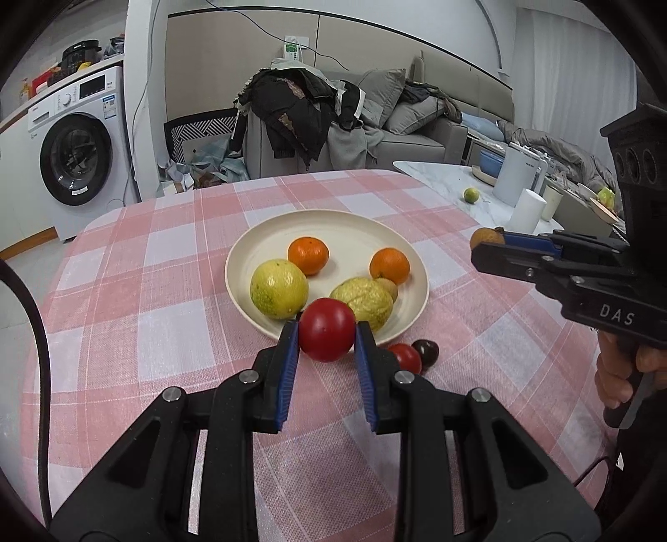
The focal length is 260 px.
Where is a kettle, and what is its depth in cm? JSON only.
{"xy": [524, 168], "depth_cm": 66.1}
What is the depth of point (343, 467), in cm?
12.7
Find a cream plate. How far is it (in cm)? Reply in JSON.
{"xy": [353, 238], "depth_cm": 30.9}
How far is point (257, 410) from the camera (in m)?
0.065
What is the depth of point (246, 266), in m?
0.250
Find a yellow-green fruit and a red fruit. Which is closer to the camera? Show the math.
Yellow-green fruit: pixel (279, 287), depth ≈ 18.8 cm
Red fruit: pixel (327, 324), depth ≈ 11.2 cm
Comparison: 11.2 < 18.8
Closer: red fruit
